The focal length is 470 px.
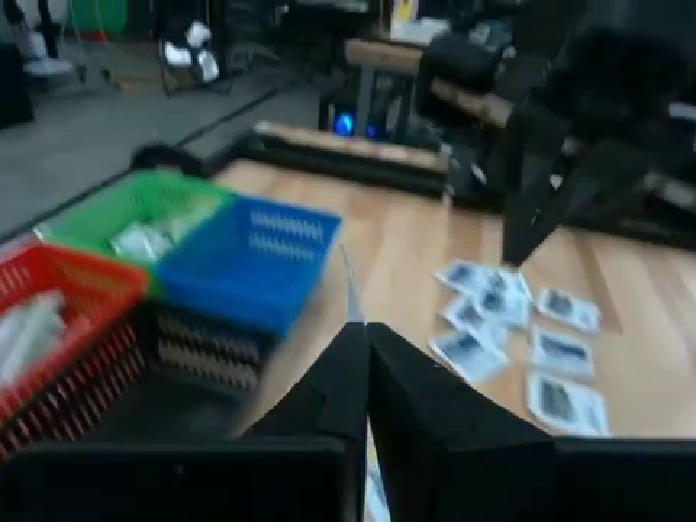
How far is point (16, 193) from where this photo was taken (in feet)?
7.317

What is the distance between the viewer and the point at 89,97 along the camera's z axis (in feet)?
12.020

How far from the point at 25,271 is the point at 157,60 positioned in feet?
15.874

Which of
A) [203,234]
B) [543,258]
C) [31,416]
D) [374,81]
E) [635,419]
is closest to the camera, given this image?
[31,416]

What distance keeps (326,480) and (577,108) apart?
0.254 metres

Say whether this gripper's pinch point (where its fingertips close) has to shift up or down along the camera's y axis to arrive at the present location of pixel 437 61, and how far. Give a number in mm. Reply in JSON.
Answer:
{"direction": "up", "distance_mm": 129}

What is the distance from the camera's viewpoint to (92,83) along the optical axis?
3.842m

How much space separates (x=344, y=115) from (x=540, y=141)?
2289 millimetres

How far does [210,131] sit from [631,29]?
10.885 ft

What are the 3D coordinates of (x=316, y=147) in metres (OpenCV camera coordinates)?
(-0.049, -0.173, 0.716)

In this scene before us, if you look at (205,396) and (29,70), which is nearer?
(205,396)

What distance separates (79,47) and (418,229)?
5158 mm

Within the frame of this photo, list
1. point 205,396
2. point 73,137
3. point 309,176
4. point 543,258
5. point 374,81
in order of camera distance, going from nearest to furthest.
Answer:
point 205,396 → point 543,258 → point 309,176 → point 374,81 → point 73,137

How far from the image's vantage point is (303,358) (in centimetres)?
36.1

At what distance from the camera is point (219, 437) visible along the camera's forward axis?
289 millimetres

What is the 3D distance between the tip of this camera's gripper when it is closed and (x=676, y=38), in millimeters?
194

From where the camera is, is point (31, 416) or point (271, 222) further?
point (271, 222)

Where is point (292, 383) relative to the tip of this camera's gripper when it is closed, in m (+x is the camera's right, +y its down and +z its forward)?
(-0.045, 0.069, 0.228)

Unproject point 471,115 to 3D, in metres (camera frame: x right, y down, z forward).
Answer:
(0.067, -0.079, 0.259)

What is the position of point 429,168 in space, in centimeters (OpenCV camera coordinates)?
(11.7, -13.3, 68.7)

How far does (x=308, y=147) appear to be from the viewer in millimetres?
713

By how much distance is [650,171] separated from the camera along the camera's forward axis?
0.240 meters

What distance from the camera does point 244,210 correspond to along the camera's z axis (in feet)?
1.515

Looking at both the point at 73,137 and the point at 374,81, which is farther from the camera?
the point at 73,137

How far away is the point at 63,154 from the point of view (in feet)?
8.842

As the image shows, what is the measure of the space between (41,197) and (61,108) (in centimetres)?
156.1

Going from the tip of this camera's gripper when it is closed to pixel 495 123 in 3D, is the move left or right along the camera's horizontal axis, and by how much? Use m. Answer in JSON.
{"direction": "right", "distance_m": 0.073}
